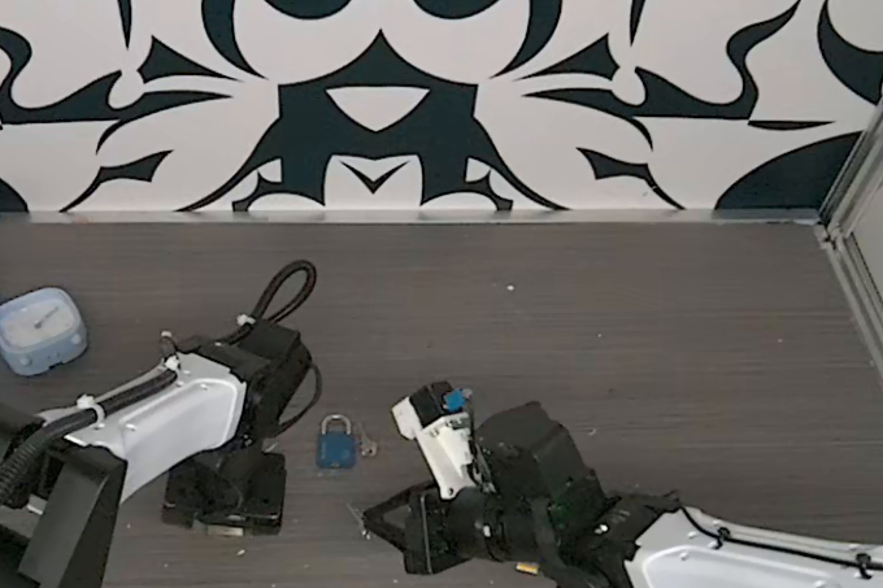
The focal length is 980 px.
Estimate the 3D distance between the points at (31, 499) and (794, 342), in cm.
90.3
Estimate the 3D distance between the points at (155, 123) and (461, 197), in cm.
39.6
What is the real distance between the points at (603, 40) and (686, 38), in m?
0.09
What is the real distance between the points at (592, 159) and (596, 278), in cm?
15.0
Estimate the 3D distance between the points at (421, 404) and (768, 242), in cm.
68.4
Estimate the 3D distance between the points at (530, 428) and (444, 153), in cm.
59.6
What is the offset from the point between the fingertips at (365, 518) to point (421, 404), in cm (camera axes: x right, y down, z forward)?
4.4, -10.6, -5.9
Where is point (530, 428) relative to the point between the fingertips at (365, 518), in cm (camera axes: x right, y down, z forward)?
11.2, -9.7, -16.6
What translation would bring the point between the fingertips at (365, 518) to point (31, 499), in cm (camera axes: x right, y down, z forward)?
-20.6, -6.9, -29.2
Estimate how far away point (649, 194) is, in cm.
127.4
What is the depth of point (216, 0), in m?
1.06
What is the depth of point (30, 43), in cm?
109.8
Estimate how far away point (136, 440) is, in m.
0.60
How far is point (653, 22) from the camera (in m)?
1.08
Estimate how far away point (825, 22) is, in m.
1.09
